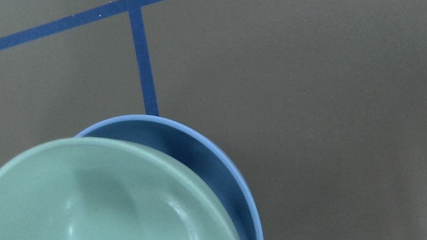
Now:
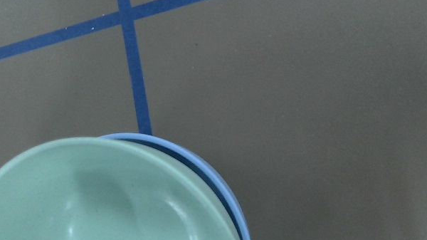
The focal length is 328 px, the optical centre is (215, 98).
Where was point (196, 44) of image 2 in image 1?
[203, 29]
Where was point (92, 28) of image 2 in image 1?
[99, 15]
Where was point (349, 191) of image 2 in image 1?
[356, 173]
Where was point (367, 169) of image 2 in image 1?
[375, 151]
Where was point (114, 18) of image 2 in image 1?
[121, 5]
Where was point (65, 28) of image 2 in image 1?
[72, 16]
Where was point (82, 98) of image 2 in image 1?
[89, 85]
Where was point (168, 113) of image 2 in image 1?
[175, 99]
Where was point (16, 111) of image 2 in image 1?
[24, 99]
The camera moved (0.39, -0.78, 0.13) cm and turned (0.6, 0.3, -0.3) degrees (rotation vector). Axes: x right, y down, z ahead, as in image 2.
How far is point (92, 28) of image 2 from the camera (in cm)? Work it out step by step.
Match in image 1: (99, 15)
Lens distortion: small
With the camera's turn undone = (99, 15) rotated by (-0.6, -0.3, 0.3) degrees = (98, 18)
Shift in y = 18 - 28 = -10 px
Pixels from centre = 18 - 98 = -80 px
Depth = (focal length * move down - pixels from centre * move ahead) / shift = (328 * (-0.78) - (-80) * 0.13) / (-10) = (-255.84 - (-10.4)) / (-10) = -245.44 / (-10) = 24.5 cm
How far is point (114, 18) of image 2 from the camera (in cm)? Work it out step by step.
Match in image 1: (121, 5)
Lens distortion: small
With the camera's turn undone = (121, 5) rotated by (-0.6, -0.3, 0.3) degrees = (120, 8)
Shift in y = 8 - 18 = -10 px
Pixels from centre = 8 - 98 = -90 px
Depth = (focal length * move down - pixels from centre * move ahead) / shift = (328 * (-0.78) - (-90) * 0.13) / (-10) = (-255.84 - (-11.7)) / (-10) = -244.14 / (-10) = 24.4 cm
